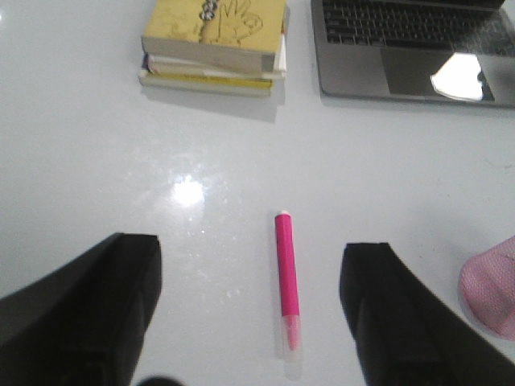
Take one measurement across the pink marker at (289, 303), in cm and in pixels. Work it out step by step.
Actual size ≈ 12.9 cm
Opposite edges: (283, 211), (293, 361)
Size in the image = √((293 - 283)² + (361 - 211)²) = 150 px
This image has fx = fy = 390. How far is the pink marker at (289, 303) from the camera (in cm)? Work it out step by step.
Depth = focal length × actual size / size in the image = 390 × 12.9 / 150 = 33.5 cm
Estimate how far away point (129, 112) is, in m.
0.438
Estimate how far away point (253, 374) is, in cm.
31.9
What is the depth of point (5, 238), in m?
0.352
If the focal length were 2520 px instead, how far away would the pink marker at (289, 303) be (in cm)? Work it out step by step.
Depth = focal length × actual size / size in the image = 2520 × 12.9 / 150 = 216.7 cm
